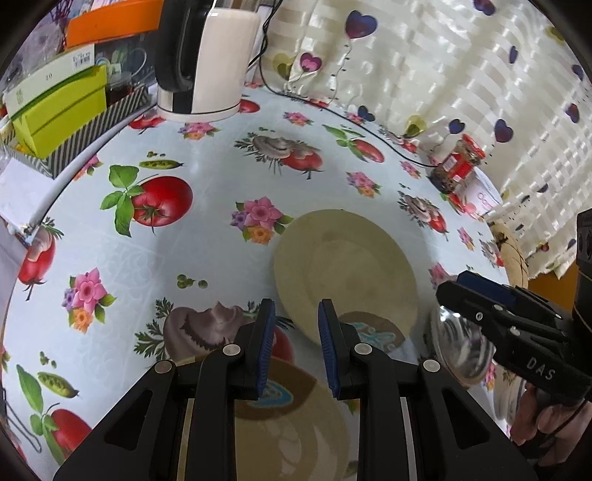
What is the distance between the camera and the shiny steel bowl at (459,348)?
0.207 m
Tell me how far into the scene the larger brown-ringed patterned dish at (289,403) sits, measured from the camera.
0.126 m
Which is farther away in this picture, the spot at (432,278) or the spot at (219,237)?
The spot at (432,278)
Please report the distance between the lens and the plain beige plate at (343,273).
0.207 m
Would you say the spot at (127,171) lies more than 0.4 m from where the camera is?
Nope
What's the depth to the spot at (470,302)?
0.114 m
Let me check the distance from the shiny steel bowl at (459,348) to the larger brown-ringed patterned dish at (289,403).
0.224 m
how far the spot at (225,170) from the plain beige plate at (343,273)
0.168 m
